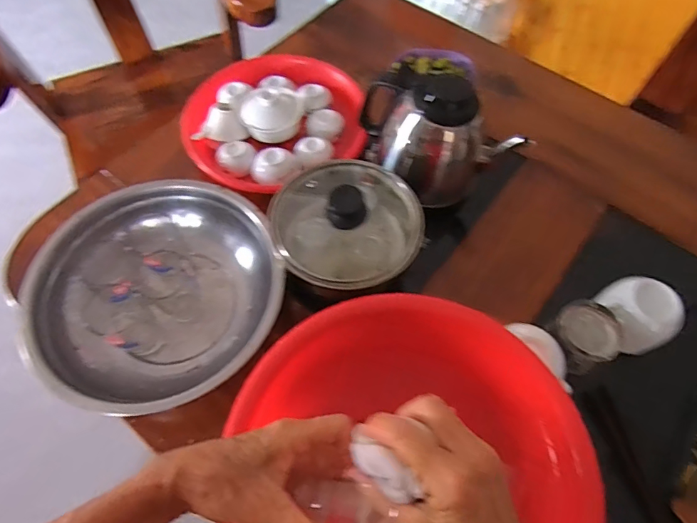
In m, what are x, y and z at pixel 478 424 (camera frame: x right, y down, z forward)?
(0.130, 0.162, 0.449)

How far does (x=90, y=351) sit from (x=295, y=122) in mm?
383

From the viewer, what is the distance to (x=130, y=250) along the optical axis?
473mm

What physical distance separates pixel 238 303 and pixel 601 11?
1.517 meters

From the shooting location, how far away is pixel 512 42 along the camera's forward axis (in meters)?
1.594

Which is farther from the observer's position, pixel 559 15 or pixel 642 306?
pixel 559 15

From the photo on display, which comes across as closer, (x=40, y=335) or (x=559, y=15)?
(x=40, y=335)

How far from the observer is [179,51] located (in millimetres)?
1247

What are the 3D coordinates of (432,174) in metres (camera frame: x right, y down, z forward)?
(0.106, -0.109, 0.568)

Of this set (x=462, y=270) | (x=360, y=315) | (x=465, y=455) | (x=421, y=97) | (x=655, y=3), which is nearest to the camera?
(x=465, y=455)

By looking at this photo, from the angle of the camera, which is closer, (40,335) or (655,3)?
(40,335)

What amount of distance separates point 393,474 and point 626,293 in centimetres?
36.2

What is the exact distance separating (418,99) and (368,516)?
0.413 metres

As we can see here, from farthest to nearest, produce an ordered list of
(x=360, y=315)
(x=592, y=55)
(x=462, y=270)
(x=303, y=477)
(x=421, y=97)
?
(x=592, y=55) → (x=462, y=270) → (x=421, y=97) → (x=360, y=315) → (x=303, y=477)

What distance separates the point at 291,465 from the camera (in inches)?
11.72

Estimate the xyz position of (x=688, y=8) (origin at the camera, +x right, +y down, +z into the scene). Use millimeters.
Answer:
(941, -702, 1249)

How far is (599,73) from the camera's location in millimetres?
1460

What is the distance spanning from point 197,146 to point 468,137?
1.205 feet

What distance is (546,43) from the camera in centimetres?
152.7

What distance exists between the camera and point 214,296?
0.537 metres

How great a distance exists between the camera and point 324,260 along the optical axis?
1.752ft

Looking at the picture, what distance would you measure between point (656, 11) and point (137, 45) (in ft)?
4.827

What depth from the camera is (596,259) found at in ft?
2.041
